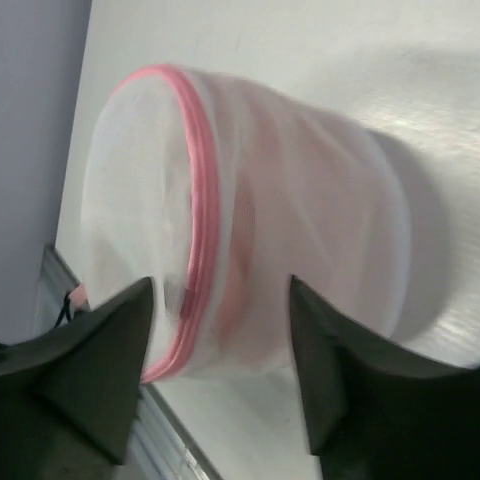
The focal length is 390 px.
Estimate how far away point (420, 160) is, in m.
0.232
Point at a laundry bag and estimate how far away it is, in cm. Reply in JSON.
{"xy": [227, 187], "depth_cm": 14.7}
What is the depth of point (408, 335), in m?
0.238
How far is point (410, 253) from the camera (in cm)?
23.6
